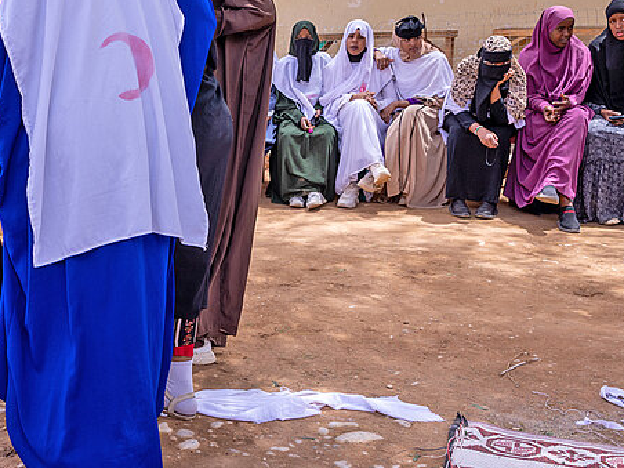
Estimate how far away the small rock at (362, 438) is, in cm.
238.9
